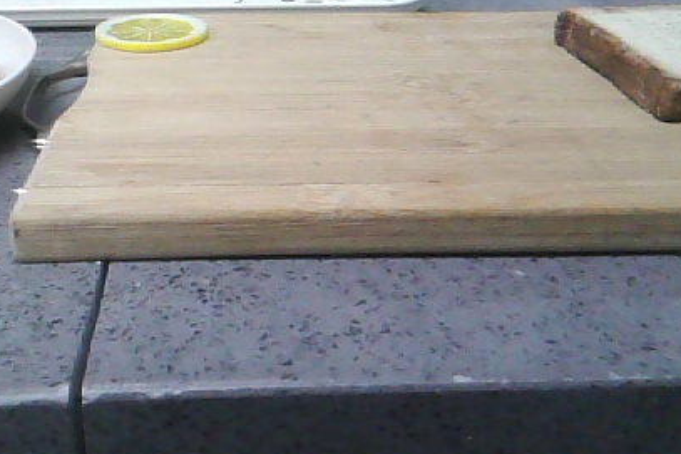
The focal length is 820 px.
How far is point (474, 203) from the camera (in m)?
0.259
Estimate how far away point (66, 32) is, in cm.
49.6
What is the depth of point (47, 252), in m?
0.255
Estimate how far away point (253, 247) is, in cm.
25.8
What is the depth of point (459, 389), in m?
0.210
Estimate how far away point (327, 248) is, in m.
0.258
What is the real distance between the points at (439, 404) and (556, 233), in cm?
7.8
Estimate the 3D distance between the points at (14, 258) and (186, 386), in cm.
8.0
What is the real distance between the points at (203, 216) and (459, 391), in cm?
9.2
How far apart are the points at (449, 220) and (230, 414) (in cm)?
9.4
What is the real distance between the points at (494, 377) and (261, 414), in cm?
6.0
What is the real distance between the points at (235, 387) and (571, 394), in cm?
8.6
